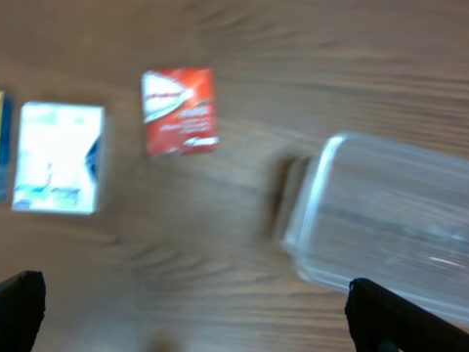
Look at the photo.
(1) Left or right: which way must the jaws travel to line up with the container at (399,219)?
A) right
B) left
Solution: A
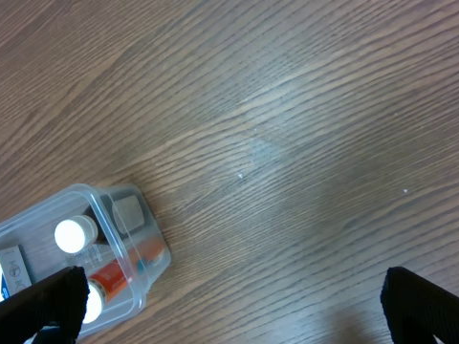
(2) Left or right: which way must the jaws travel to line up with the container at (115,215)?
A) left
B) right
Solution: A
